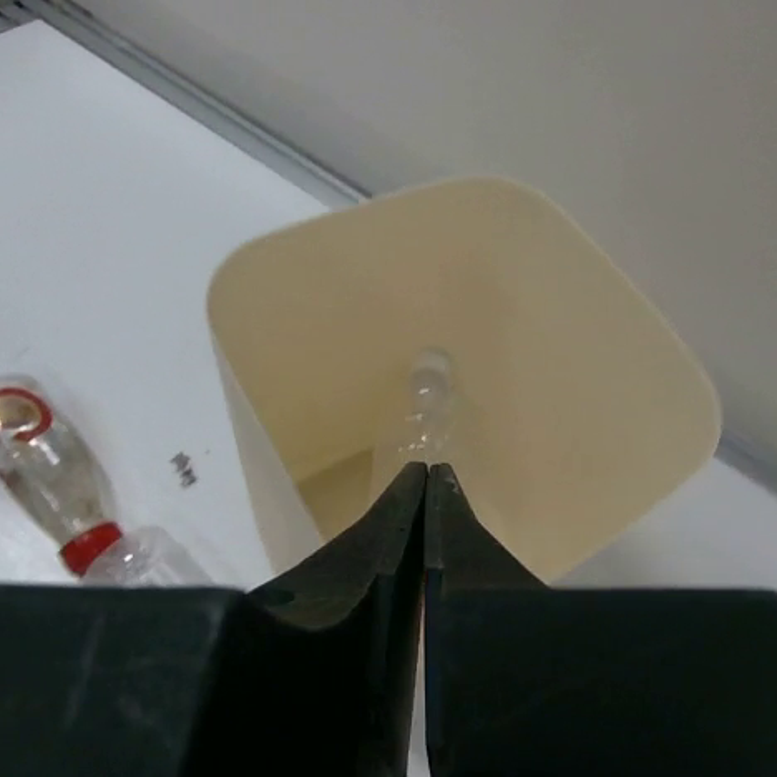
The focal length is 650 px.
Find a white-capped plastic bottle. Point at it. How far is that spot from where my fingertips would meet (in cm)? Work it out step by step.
Where the fingertips would meet: at (427, 477), depth ≈ 14.9 cm
White-capped plastic bottle: at (9, 415), depth ≈ 44.5 cm
Forward = object depth − fingertip depth = 44.5 − 14.9 = 29.6 cm
Right of the fingertips ≈ -30.1 cm
Down from the fingertips ≈ -0.4 cm
Total distance = √(forward² + right² + down²) = √(29.6² + (-30.1)² + (-0.4)²) = 42.2 cm
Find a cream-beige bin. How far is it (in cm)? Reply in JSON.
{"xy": [588, 410], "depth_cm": 39.9}
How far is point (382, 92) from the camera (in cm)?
62.7
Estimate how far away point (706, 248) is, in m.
0.541
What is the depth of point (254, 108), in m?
0.749
